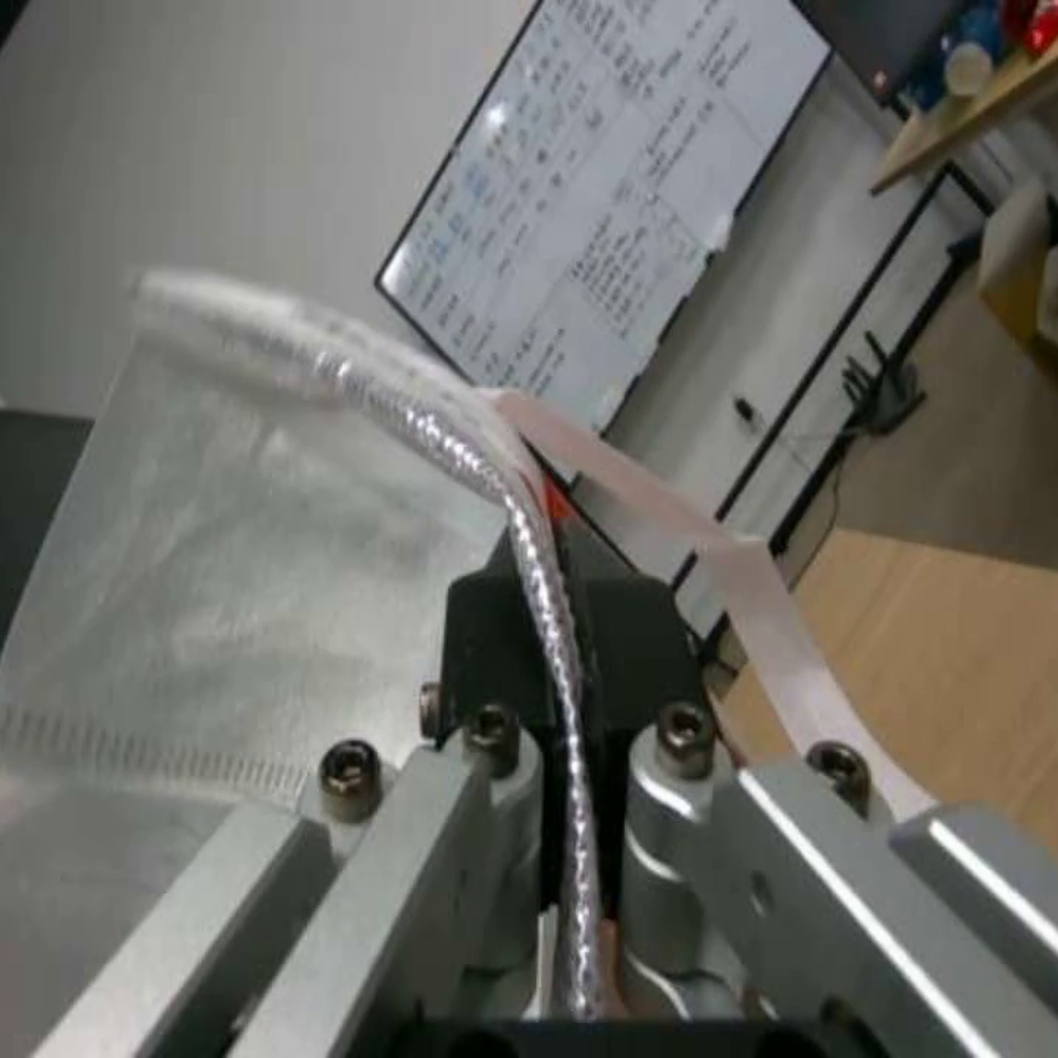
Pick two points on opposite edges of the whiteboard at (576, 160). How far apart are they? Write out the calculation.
True span ≈ 90.9 cm
Endpoints: (479, 103), (724, 246)
Apparent span = √((724 − 479)² + (246 − 103)²) = 284 px
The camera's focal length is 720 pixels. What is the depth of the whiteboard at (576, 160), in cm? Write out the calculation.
Distance from the camera = focal length × true span ÷ apparent span = 720 × 90.9 ÷ 284 = 230.5 cm
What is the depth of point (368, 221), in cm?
252.2
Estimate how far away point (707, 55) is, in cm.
240.5
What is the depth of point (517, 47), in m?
2.39
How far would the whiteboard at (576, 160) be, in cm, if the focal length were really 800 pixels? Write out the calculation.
Distance from the camera = focal length × true span ÷ apparent span = 800 × 90.9 ÷ 284 = 256.1 cm
